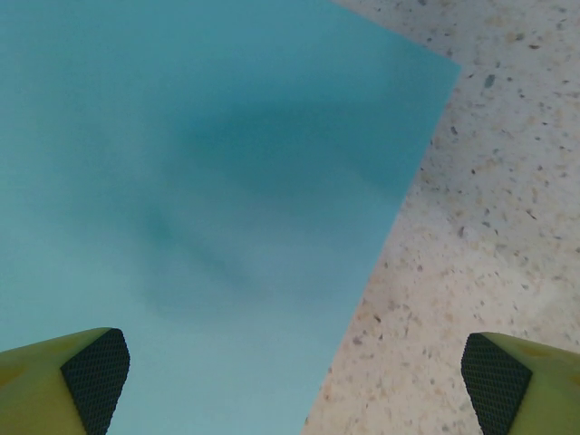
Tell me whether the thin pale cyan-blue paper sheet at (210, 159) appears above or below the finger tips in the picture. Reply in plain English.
In the picture, the thin pale cyan-blue paper sheet at (210, 159) is above the finger tips.
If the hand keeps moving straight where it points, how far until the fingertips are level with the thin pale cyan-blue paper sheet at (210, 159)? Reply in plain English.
Around 0.05m forward.
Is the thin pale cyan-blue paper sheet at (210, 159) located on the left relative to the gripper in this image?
yes
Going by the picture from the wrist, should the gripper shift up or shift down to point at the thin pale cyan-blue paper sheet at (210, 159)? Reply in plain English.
The answer is up.
